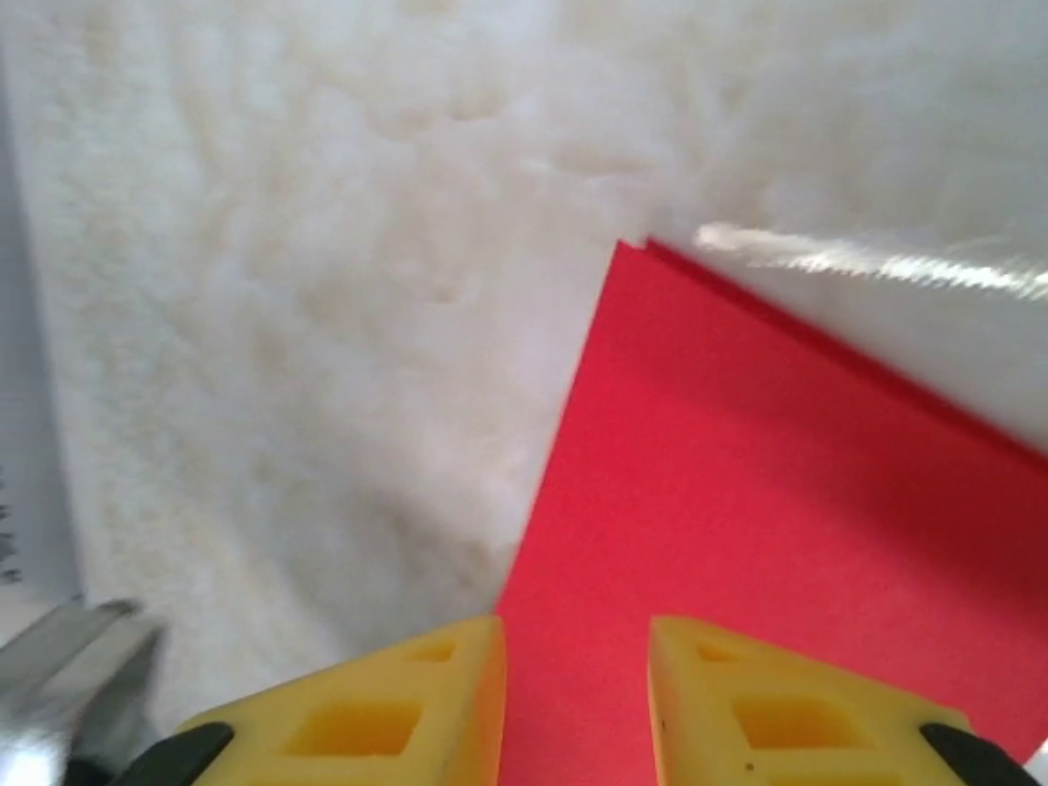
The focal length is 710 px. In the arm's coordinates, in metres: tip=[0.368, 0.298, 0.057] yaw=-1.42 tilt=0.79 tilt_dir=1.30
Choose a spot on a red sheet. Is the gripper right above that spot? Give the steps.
Red sheet: at (747, 478)
Spot straight below the gripper: (754, 547)
Offset right in the picture ≈ -0.002 m
Offset up in the picture ≈ 0.013 m
Picture right, in the arm's axes = (cos(yaw), sin(yaw)) = (cos(-1.42), sin(-1.42)) = (0.150, -0.989)
Picture up, in the arm's axes = (-sin(yaw), cos(yaw)) = (0.989, 0.150)
Move = offset right · picture right + offset up · picture up = -0.002 · (0.150, -0.989) + 0.013 · (0.989, 0.150) = (0.013, 0.004) m
New position = tip + move = (0.368, 0.298) + (0.013, 0.004) = (0.381, 0.302) m
Distance to move = √(0.013² + 0.004²) = 0.014 m
Lined up (within 0.02 m)? 0.014 < 0.02, so yes
